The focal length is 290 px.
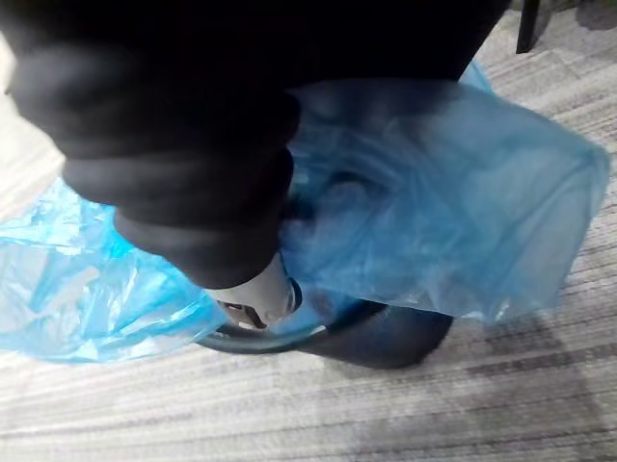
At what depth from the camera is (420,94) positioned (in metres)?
0.119

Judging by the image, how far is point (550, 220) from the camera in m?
0.162

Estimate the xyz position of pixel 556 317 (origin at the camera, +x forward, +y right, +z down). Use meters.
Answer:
(0.307, 0.272, 0.082)

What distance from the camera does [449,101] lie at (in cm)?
11.9

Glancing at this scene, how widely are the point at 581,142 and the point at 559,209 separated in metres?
0.038

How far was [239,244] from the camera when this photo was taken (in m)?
0.075

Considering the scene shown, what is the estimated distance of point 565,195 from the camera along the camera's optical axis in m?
0.159

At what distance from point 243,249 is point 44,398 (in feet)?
3.279

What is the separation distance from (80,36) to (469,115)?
0.134 m

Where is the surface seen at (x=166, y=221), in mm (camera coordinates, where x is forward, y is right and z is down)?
(66, -31, -4)

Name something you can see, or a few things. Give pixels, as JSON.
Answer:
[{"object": "bag", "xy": [434, 202]}]

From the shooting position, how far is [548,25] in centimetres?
46.0

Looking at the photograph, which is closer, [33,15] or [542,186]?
[33,15]

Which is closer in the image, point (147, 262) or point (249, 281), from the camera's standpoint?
point (249, 281)

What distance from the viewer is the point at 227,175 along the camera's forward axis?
0.059m

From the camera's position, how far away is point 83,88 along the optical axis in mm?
70

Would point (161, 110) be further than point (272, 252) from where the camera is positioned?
No

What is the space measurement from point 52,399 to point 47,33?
96.7cm
